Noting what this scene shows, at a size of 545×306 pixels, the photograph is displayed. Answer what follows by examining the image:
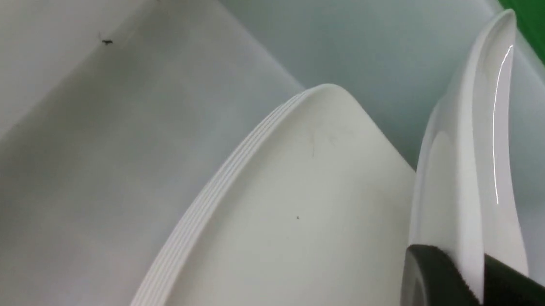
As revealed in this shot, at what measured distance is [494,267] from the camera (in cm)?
10.0

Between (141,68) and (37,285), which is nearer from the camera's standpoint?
(37,285)

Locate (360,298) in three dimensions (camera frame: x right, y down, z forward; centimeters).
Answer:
(5.4, 9.0, 26.6)

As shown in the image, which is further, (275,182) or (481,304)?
(275,182)

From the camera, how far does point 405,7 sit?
10.74 inches

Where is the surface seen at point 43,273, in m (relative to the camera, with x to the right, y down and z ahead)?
(-0.107, 0.057, 0.208)

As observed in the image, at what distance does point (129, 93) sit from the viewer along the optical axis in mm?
264

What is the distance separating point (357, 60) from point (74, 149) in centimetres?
19.3

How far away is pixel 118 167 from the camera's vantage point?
0.246 metres

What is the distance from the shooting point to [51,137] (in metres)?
0.229

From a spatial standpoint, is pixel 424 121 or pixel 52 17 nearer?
pixel 52 17

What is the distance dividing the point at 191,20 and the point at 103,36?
0.226ft

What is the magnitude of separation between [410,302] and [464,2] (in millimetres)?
215

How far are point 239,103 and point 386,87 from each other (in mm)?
108

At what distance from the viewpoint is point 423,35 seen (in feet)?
0.925

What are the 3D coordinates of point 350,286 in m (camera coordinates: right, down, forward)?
(0.047, 0.081, 0.263)

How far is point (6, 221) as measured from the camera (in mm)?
206

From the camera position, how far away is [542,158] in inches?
12.49

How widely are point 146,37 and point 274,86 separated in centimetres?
10.0

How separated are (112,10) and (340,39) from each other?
0.483 feet

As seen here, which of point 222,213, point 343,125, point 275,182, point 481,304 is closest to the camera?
point 481,304

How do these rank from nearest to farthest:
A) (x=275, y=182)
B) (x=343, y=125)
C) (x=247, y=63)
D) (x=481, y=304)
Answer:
(x=481, y=304) → (x=275, y=182) → (x=343, y=125) → (x=247, y=63)

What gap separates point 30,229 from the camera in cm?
21.1
